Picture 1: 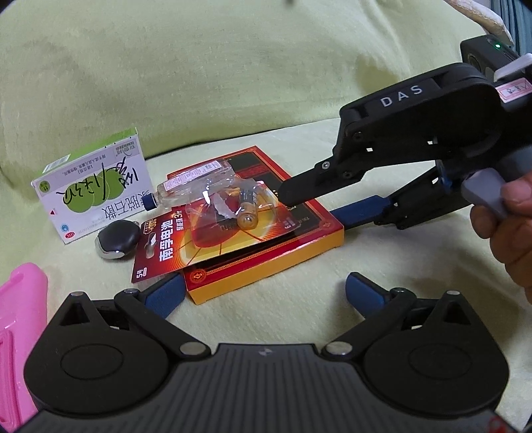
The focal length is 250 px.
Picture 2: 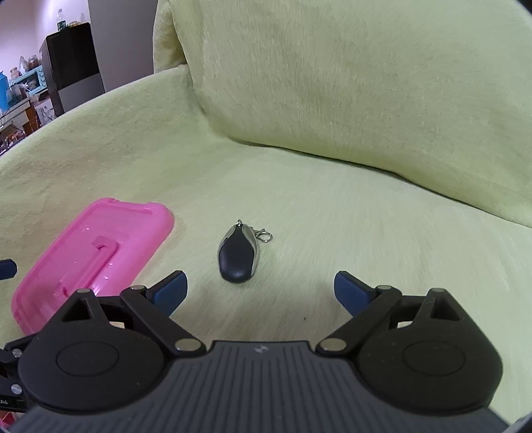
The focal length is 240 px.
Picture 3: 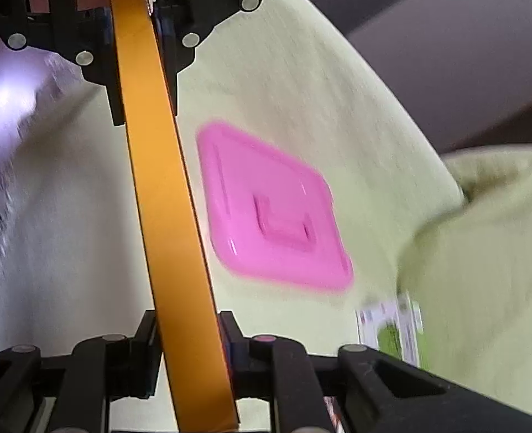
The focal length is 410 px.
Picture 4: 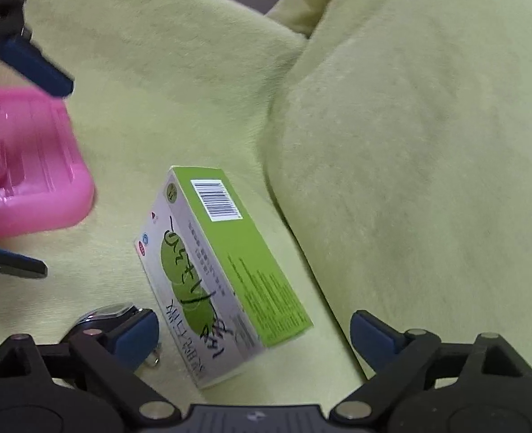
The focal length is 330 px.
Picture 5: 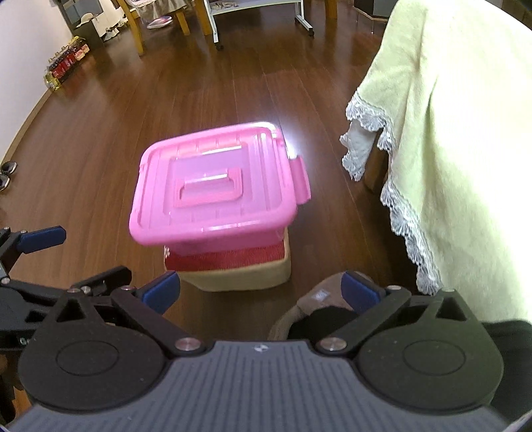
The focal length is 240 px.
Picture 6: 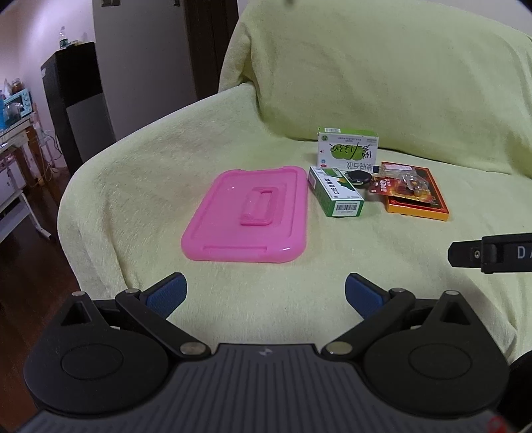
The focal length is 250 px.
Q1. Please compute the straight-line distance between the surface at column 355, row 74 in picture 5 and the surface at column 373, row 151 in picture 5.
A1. Roughly 68.2 cm.

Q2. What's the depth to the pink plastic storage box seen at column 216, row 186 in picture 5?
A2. Roughly 34.5 cm.

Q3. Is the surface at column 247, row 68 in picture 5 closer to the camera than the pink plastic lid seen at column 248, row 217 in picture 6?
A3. No.

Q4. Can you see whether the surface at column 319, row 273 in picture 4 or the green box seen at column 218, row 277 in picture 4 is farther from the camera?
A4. The surface at column 319, row 273 in picture 4.

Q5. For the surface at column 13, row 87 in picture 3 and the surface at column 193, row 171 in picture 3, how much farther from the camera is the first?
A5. Roughly 29.5 cm.

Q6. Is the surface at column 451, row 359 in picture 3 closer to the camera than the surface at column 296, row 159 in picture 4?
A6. No.

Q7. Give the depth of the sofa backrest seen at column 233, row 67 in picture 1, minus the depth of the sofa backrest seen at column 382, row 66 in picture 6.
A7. -13.4 cm.

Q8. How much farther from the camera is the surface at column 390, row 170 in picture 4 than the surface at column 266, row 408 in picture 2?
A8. 23.7 cm.

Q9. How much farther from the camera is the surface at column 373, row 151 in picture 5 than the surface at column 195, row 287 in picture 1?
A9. 38.3 cm.

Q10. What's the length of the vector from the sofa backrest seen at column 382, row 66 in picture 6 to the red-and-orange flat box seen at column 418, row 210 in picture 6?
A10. Roughly 36.4 cm.

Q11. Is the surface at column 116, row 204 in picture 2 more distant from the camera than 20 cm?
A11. Yes.

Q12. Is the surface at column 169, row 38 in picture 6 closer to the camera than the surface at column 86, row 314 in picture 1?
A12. No.

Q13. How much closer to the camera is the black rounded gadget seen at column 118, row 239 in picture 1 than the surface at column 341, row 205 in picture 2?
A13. 9.9 cm.

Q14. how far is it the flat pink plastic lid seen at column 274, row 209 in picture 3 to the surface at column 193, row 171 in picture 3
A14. Roughly 11.0 cm.

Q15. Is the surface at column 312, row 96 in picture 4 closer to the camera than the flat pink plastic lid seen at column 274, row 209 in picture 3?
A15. Yes.

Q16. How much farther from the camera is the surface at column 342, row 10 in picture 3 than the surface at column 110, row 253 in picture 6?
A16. 135.4 cm.

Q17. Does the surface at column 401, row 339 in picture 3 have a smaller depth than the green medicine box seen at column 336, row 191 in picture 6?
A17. No.

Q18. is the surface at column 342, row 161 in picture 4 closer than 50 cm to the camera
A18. Yes.

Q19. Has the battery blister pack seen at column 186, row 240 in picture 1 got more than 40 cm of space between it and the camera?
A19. No.

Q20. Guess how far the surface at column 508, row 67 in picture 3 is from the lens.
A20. Roughly 178.2 cm.

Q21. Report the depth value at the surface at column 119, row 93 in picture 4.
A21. Roughly 34.1 cm.

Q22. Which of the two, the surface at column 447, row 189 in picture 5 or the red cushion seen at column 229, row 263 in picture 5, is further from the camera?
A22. The red cushion seen at column 229, row 263 in picture 5.

